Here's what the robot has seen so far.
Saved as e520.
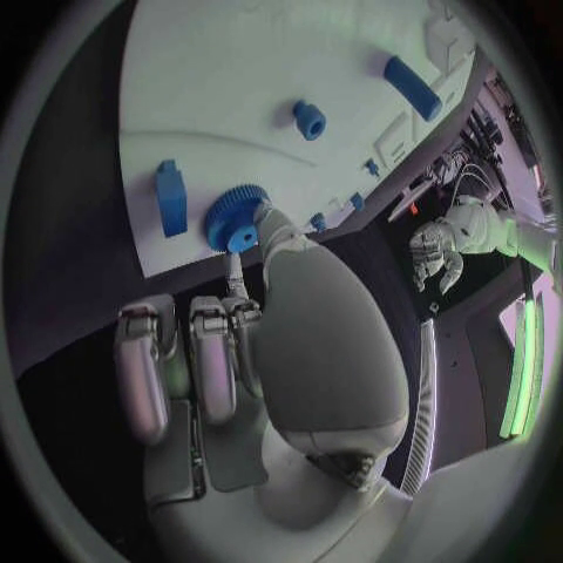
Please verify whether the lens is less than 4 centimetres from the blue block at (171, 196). no
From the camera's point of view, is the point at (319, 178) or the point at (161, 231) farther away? point at (319, 178)
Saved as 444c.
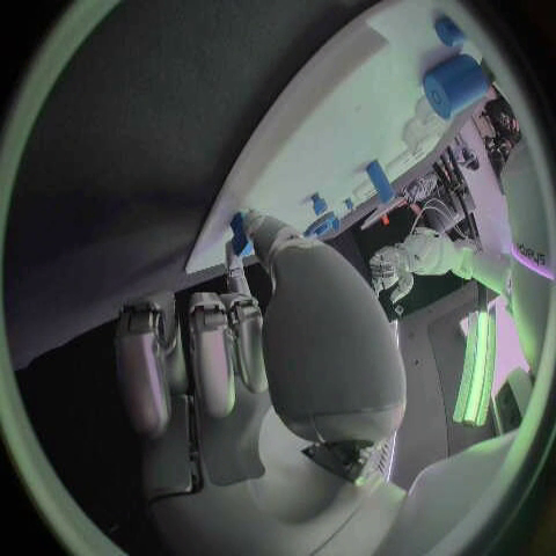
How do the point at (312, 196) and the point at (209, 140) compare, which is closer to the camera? point at (209, 140)
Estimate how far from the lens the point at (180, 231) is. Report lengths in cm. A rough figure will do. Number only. 11
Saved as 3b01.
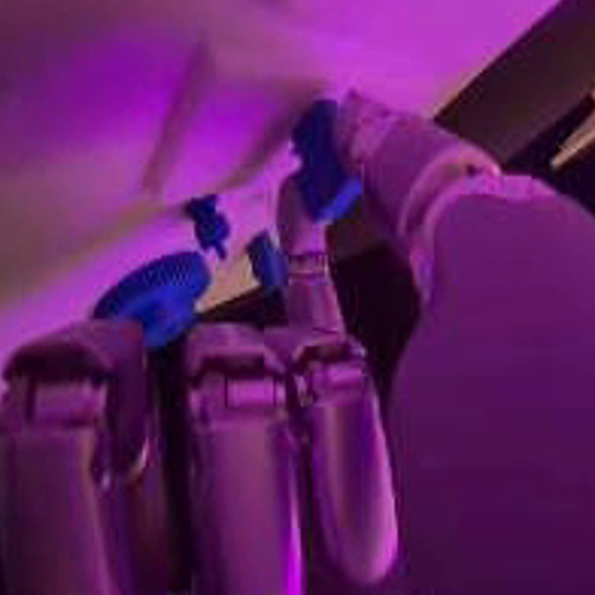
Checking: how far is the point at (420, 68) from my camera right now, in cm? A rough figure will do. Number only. 15
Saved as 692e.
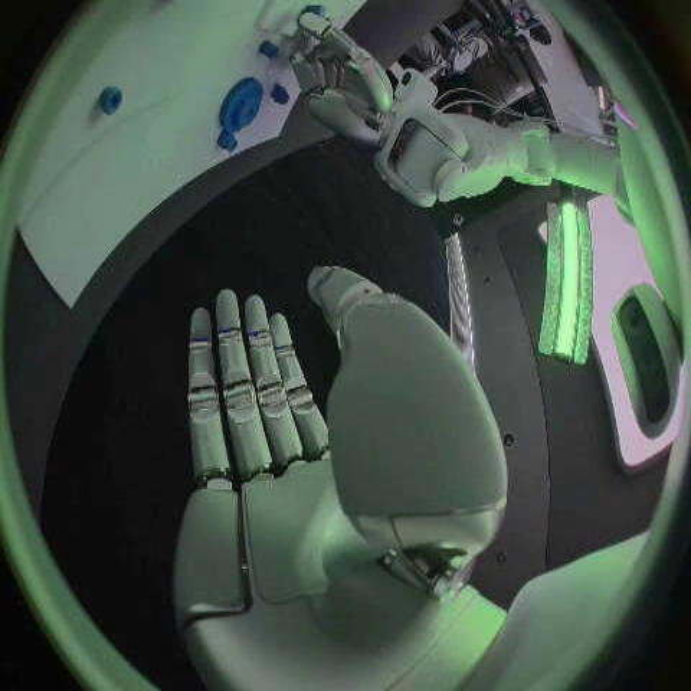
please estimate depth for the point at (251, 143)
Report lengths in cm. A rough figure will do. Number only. 23
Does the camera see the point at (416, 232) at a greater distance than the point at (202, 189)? yes
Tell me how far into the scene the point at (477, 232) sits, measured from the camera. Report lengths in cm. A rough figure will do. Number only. 202
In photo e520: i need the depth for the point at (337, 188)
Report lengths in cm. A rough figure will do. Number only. 19
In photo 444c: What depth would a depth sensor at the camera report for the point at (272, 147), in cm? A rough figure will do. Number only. 7
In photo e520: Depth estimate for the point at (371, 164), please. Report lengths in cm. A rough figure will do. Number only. 17
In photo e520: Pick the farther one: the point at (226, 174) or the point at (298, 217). point at (298, 217)
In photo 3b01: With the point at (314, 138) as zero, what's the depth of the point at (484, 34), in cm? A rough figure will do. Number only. 2
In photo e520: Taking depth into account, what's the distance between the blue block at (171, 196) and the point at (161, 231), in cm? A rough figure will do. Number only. 6
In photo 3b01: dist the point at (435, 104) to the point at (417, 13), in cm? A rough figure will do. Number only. 9
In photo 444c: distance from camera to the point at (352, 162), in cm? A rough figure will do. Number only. 11
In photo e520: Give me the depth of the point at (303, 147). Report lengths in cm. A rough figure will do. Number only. 9
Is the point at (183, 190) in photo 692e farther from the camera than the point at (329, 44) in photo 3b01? yes
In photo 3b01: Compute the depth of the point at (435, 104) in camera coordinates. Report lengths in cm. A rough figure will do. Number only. 20
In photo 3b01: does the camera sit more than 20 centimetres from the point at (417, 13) no
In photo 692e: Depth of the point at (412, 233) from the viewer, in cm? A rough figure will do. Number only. 156
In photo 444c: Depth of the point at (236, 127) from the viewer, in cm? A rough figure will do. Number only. 6
